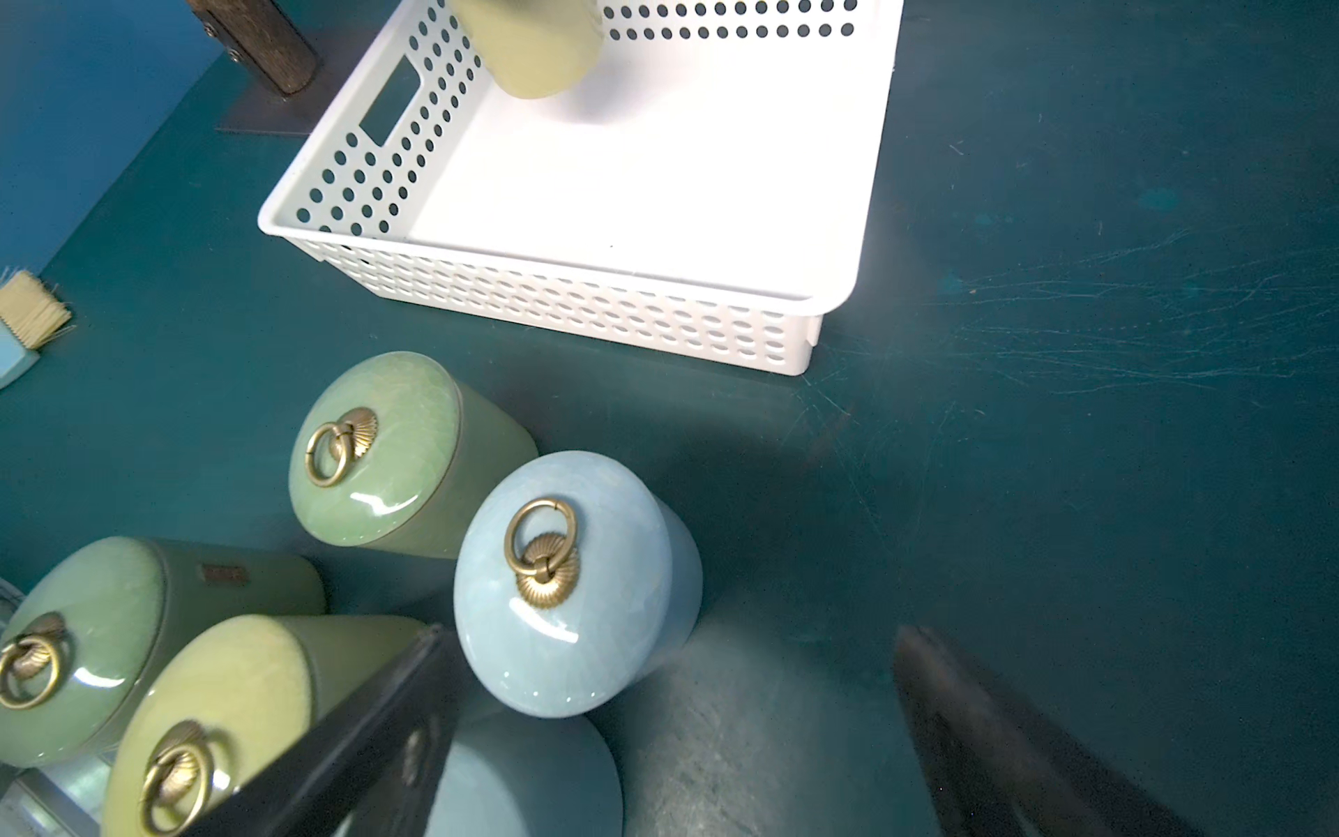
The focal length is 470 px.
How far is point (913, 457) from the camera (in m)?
0.239
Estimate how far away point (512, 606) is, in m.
0.158
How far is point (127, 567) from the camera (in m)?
0.200
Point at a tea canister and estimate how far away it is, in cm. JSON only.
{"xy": [535, 49], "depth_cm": 27.0}
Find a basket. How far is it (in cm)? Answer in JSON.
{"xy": [579, 303], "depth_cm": 25.6}
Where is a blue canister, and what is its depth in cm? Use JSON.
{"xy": [573, 600], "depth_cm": 15.6}
